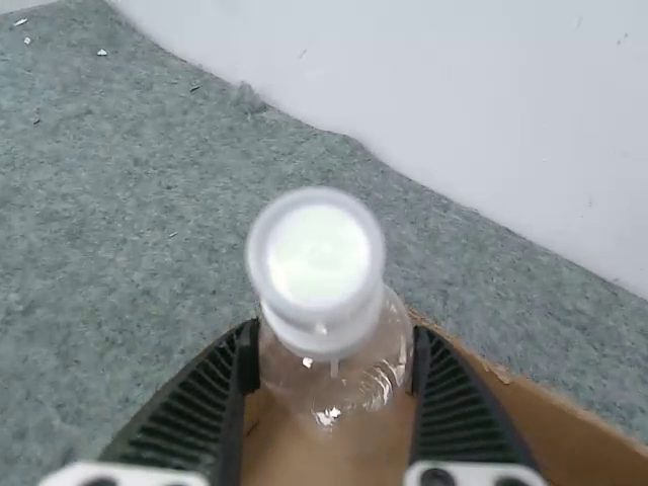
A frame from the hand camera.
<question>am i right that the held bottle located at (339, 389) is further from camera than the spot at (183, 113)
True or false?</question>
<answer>false</answer>
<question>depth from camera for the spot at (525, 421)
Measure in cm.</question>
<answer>19.1 cm</answer>
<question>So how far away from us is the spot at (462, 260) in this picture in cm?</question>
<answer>29.3 cm</answer>
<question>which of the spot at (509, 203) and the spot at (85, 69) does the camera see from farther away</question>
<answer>the spot at (85, 69)</answer>
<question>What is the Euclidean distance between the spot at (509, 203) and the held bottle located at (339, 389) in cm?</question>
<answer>23.5 cm</answer>
